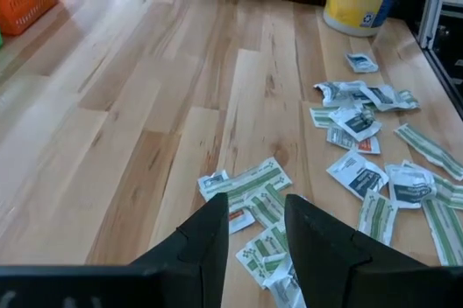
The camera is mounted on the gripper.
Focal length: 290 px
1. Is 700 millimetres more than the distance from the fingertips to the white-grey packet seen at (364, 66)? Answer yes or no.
yes
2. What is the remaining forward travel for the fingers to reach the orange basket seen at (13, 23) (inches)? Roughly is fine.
12 inches
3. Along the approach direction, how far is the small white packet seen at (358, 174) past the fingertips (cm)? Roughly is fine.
18 centimetres
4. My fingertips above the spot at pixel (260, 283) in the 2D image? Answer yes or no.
yes
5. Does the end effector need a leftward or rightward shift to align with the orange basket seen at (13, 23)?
left
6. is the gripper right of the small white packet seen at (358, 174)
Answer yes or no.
no
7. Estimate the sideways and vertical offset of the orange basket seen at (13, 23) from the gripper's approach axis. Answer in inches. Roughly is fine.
12 inches left; 4 inches up
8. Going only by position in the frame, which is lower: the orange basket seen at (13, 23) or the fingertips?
the fingertips
